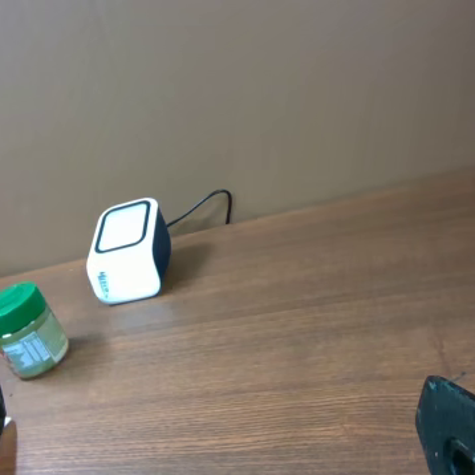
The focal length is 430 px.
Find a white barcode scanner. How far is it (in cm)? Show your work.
Pixel: (130, 244)
Endpoints: (88, 259), (170, 243)
Size in the image = sqrt((170 - 88)^2 + (259 - 243)^2) = 84 px
Real size: about 10.6 cm
Distance = focal length * real size / size in the image = 430 * 10.6 / 84 = 54.3 cm
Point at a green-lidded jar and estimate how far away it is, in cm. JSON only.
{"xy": [19, 323], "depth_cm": 42.8}
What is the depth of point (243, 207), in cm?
64.1
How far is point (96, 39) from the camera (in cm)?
55.8
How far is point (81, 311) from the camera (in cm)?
55.4
